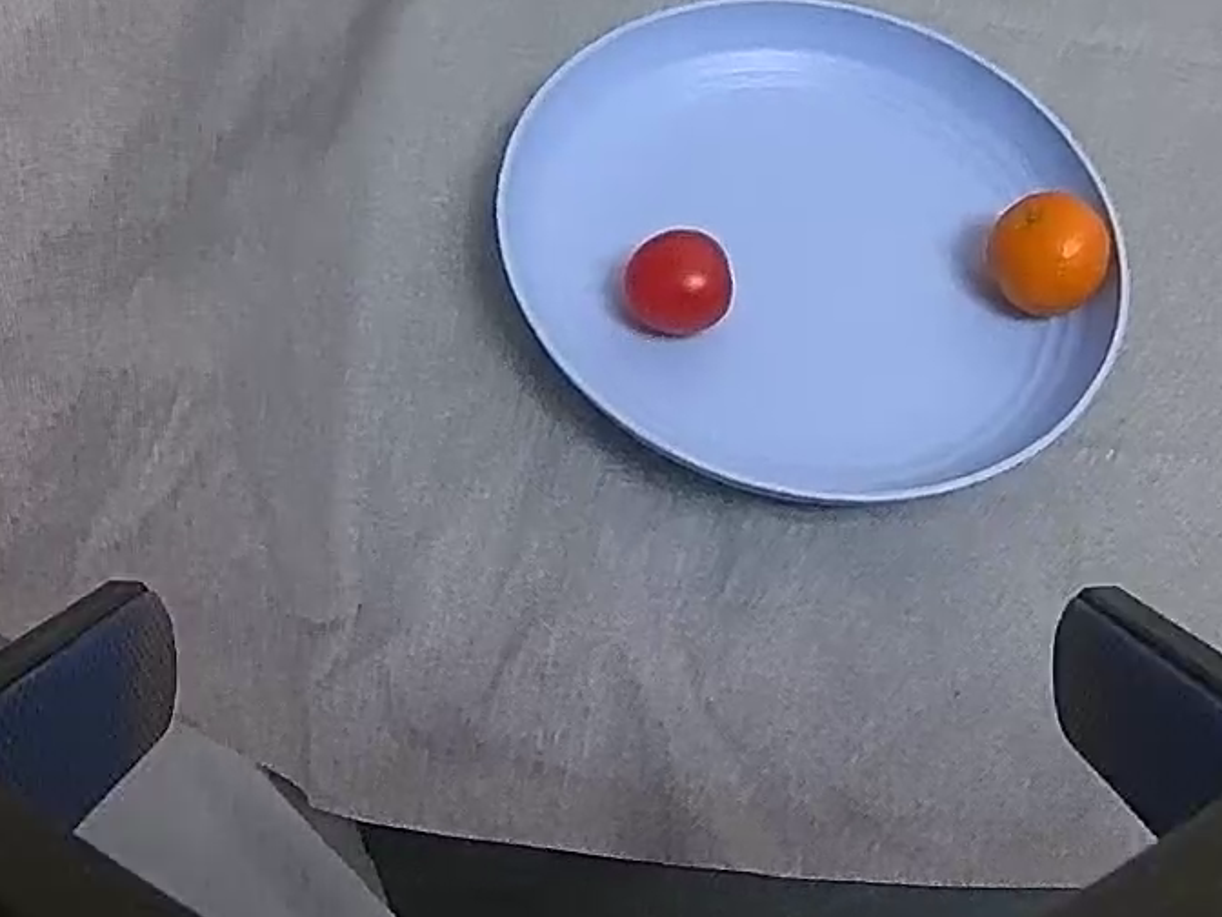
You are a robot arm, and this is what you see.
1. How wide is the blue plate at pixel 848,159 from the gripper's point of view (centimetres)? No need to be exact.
19 cm
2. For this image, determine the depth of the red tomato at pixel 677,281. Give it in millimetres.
385 mm
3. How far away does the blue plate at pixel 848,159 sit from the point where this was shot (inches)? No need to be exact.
17 in
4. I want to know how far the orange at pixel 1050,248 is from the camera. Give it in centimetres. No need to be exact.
39 cm
